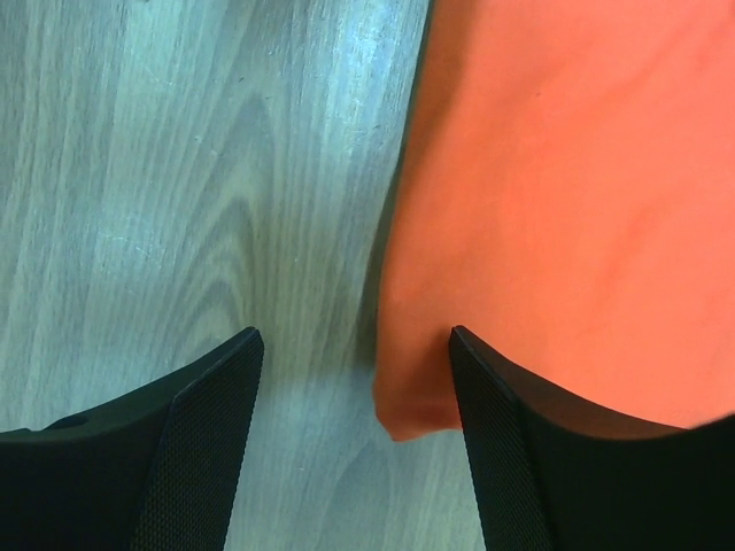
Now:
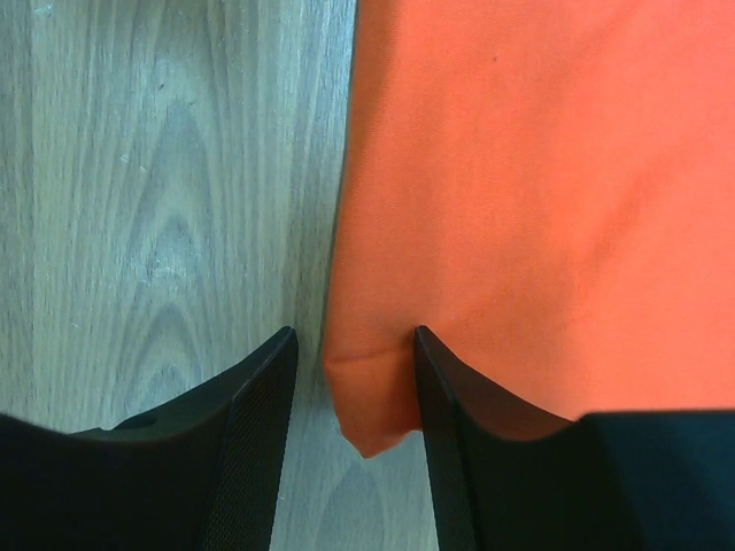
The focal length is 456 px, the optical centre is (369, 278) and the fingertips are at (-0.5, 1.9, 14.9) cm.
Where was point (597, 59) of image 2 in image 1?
[619, 107]
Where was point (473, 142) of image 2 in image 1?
[511, 163]
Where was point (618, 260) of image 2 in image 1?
[622, 278]
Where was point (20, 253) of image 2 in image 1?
[86, 217]
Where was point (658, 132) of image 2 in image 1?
[661, 174]
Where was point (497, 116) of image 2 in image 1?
[533, 143]
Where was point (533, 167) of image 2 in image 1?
[557, 190]
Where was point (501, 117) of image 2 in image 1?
[535, 145]
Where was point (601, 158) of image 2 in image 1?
[614, 190]
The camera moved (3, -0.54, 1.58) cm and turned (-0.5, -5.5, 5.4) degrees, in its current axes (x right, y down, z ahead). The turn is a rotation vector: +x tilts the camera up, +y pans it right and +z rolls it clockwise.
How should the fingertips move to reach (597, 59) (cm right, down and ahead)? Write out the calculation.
Same point in image 1: (619, 107)
Lens distortion: small
Corrected for the turn = (619, 107) rotated by (0.5, 5.5, -5.4) degrees = (661, 66)
Parallax in x = 661 - 597 = 64 px
Pixels from centre = 661 - 369 = 292 px
Depth = (focal length * move right - pixels from centre * move ahead) / parallax = (456 * 3 - 292 * 1.58) / 64 = (1368 - 461.36) / 64 = 906.64 / 64 = 14.2 cm
Right of the camera ≈ 7.2 cm
Down from the camera ≈ -7.0 cm
Offset = (right, down, depth) - fingertips = (7.2, -7.0, 14.2) - (-0.5, 1.9, 14.9) = (7.7, -8.9, -0.7) cm
Between the fingers? no
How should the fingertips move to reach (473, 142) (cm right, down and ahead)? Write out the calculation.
Same point in image 1: (511, 163)
Lens distortion: small
Corrected for the turn = (511, 163) rotated by (0.5, 5.5, -5.4) degrees = (549, 139)
Parallax in x = 549 - 473 = 76 px
Pixels from centre = 549 - 369 = 180 px
Depth = (focal length * move right - pixels from centre * move ahead) / parallax = (456 * 3 - 180 * 1.58) / 76 = (1368 - 284.4) / 76 = 1083.6 / 76 = 14.3 cm
Right of the camera = (x - centre x) * depth / focal length = (473 - 369) * 14.3 / 456 = 3.3 cm
Down from the camera = (y - centre y) * depth / focal length = (142 - 278) * 14.3 / 456 = -4.3 cm
Offset = (right, down, depth) - fingertips = (3.3, -4.3, 14.3) - (-0.5, 1.9, 14.9) = (3.8, -6.2, -0.6) cm
Between the fingers? no
